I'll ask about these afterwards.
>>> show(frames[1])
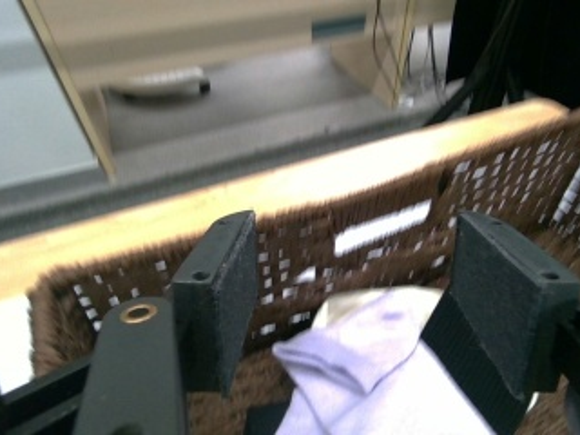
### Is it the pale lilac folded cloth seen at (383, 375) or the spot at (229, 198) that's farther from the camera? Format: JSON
{"answer": "spot at (229, 198)"}

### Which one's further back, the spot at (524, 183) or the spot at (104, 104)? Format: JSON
{"answer": "spot at (104, 104)"}

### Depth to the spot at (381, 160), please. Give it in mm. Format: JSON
{"answer_mm": 452}

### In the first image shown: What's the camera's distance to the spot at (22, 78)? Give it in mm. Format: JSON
{"answer_mm": 1147}

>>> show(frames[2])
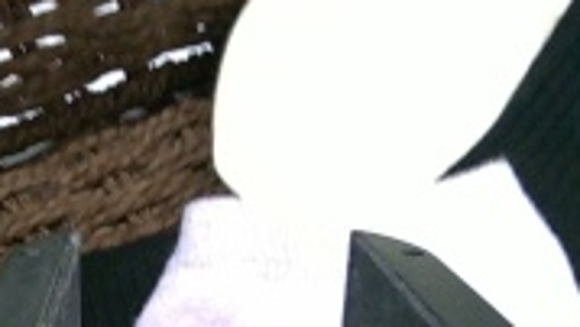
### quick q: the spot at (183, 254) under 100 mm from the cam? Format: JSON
{"answer": false}

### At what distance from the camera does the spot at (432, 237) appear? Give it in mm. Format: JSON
{"answer_mm": 150}

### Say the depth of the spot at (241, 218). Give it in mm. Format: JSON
{"answer_mm": 147}

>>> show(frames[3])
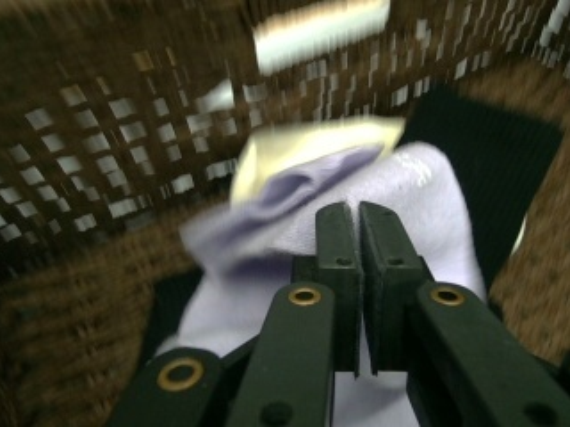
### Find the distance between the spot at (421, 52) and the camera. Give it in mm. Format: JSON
{"answer_mm": 219}

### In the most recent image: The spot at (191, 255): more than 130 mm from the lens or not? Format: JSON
{"answer": true}

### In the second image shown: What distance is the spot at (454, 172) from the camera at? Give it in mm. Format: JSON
{"answer_mm": 161}

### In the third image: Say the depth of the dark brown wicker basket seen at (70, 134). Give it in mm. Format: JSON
{"answer_mm": 158}

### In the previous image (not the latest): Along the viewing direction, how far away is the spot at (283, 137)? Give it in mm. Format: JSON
{"answer_mm": 163}

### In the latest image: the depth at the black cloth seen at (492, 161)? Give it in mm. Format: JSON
{"answer_mm": 179}

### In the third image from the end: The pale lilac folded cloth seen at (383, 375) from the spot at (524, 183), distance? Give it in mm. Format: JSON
{"answer_mm": 186}

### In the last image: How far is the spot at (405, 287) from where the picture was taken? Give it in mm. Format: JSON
{"answer_mm": 76}

